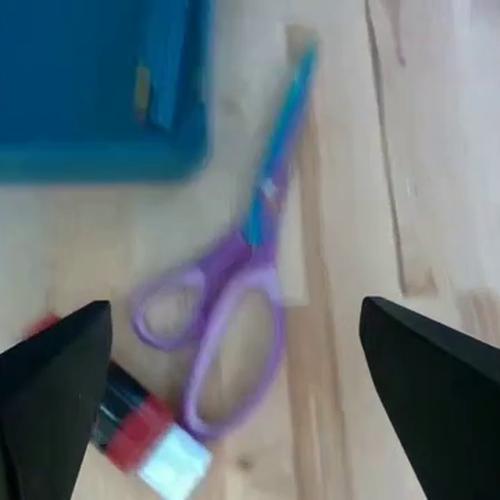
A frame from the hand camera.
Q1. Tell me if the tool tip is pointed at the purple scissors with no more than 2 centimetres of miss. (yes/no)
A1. No

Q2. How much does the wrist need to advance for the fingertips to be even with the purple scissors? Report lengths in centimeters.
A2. 10 centimetres

